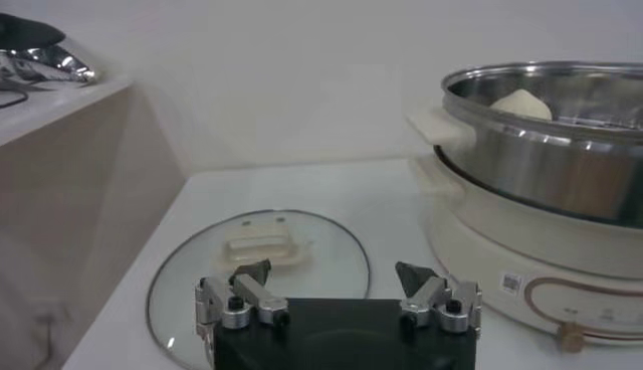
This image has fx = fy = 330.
Say which is more distant from the camera: the cover at <311, 256> or the spot at <66, 218>.
spot at <66, 218>
How far off is the spot at <322, 179> from whoever took this picture in cm?
65
Guess how far the spot at <25, 185> is from the lens. Measure in cm.
72
How far does the spot at <169, 17> lie from the point of view of this shot in cm?
58
100 cm — is the spot at <609, 84> closer than that to the camera? True or false?
true
I'd like to know which is nearer the camera: the spot at <196, 203> or the spot at <203, 166>.
spot at <196, 203>
